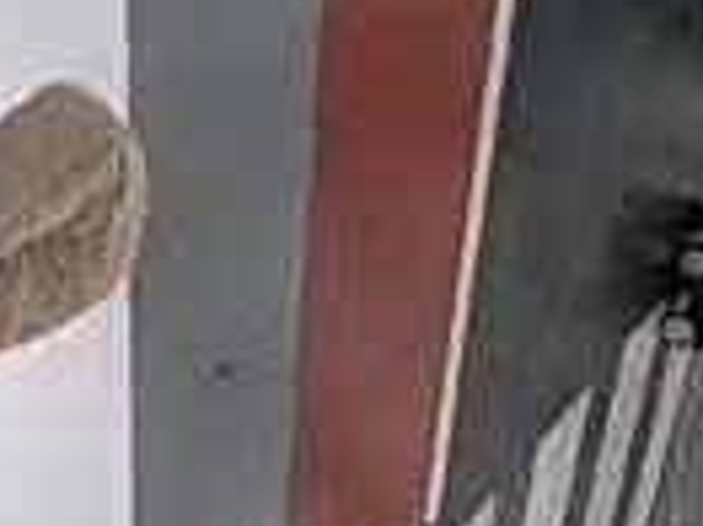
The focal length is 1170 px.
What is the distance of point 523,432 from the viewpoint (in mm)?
4393

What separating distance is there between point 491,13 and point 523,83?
0.382 m

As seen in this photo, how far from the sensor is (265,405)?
8.769ft

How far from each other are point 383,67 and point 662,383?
3.939m

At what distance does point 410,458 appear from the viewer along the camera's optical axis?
138.33 inches

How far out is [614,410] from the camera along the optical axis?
5485 millimetres

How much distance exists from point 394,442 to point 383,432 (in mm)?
93

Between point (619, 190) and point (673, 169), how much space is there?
2.401ft

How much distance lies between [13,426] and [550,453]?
436.9 cm

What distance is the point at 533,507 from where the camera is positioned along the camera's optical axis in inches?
188.81

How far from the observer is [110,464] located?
0.652m

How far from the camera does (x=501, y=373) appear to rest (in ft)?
13.050

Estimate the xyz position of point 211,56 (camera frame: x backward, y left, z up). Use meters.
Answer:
(-2.108, 0.256, 0.371)

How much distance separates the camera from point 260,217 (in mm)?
2408

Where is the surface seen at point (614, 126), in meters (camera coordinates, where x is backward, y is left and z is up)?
(-4.235, -0.903, 0.472)

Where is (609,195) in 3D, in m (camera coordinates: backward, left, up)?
(-4.457, -0.935, 0.241)

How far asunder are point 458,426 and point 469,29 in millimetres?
1360

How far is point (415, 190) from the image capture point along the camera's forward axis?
3002mm
